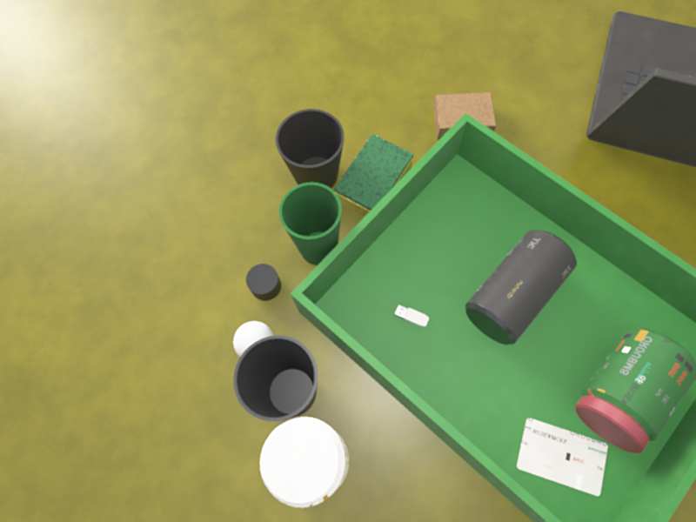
Please identify which of the cap @ (264, 282) and the jar @ (637, 389) is nearest the camera.
jar
Depth comparison between the card @ (563, 456) and the sponge @ (372, 175): which is farther?
sponge
Estimate the real-world distance between the card @ (563, 456) and the sponge @ (372, 175). I need it in cm.
38.0
From where this photo was taken, how far away is the spot at pixel (247, 357)? I need it in cm.
50.0
Which one is more distant from the lens: the spot at pixel (347, 341) or the spot at pixel (642, 144)?
spot at pixel (642, 144)
What depth would a depth sensor at the camera report for the spot at pixel (109, 339)? I need it in cm.
62.0
